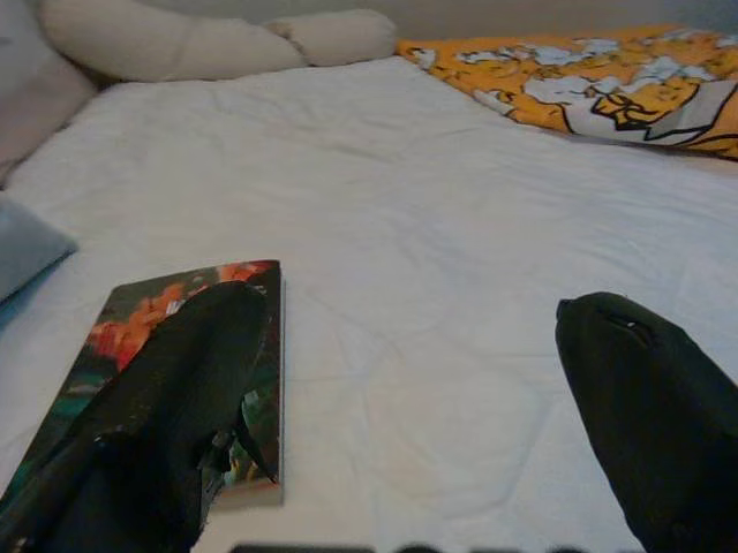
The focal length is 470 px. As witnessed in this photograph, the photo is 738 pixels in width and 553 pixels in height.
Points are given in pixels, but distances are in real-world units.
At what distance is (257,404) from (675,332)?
0.24 m

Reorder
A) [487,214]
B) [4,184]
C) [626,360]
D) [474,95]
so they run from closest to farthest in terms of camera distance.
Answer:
[626,360], [487,214], [4,184], [474,95]

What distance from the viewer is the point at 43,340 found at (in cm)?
35.6

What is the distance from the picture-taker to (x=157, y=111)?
0.84 m

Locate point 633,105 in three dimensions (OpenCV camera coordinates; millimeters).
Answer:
(341, -231, 617)

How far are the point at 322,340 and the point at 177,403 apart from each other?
0.28 m

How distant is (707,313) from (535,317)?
132mm

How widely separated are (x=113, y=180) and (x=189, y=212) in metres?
0.17

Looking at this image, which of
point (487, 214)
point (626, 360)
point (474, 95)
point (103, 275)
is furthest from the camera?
point (474, 95)

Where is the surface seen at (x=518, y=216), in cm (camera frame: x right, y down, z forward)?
(15.0, -6.7, 49.1)

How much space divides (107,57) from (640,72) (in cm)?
104.6

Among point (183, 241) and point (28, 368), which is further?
point (183, 241)

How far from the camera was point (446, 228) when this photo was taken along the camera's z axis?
0.47m

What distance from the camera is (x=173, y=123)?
2.554 ft

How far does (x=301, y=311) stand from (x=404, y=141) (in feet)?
1.29

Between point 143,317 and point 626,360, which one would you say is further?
point 143,317

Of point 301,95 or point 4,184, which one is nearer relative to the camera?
point 4,184

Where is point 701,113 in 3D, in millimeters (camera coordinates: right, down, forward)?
(402, -206, 577)

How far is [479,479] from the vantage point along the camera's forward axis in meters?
0.26

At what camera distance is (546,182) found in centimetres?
55.1

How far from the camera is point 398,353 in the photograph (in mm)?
335

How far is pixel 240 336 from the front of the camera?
87mm

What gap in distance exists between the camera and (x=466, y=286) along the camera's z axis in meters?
0.40
